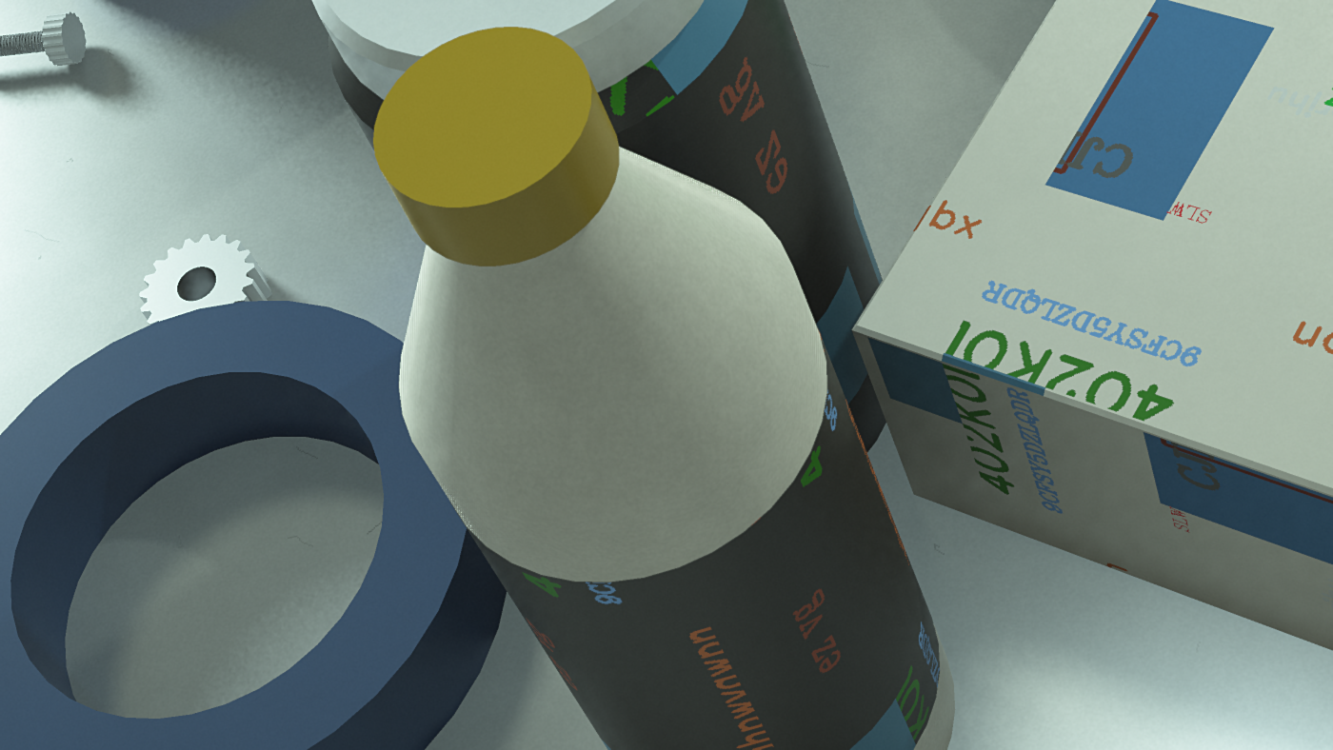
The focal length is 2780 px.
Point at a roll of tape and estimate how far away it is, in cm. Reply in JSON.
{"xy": [189, 415], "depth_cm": 56.0}
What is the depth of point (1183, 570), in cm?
48.4
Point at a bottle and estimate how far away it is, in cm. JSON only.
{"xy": [645, 424], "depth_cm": 38.2}
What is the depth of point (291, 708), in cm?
50.1
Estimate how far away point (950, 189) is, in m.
0.49
